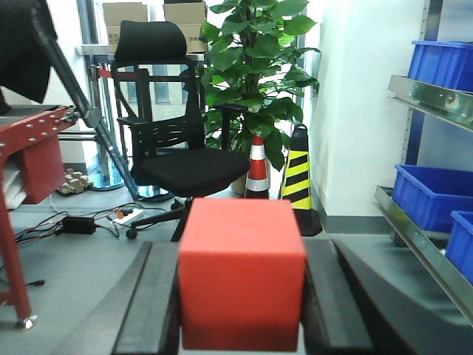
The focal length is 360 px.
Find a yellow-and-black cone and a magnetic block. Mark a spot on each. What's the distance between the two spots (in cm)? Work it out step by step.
Yellow-and-black cone: pixel (296, 184), depth ≈ 201.3 cm
Magnetic block: pixel (242, 251), depth ≈ 8.5 cm
Difference across the image ≈ 34.5 cm
Depth difference = 201.3 - 8.5 = 192.8 cm
Distance = sqrt(difference across the image^2 + depth difference^2) = sqrt(34.5^2 + 192.8^2) = 195.9 cm
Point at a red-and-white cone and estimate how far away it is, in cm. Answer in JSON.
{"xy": [256, 180], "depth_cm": 226.3}
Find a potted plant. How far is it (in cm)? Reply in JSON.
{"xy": [253, 72], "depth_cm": 206.7}
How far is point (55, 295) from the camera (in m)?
1.598
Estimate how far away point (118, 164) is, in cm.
217.8
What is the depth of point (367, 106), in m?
1.815
